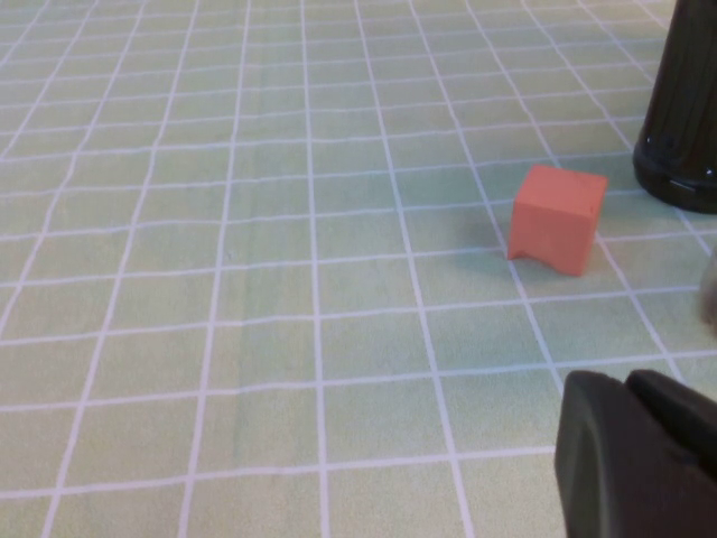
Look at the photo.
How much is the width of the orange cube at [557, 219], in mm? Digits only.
37

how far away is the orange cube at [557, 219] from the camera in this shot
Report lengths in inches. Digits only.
12.0

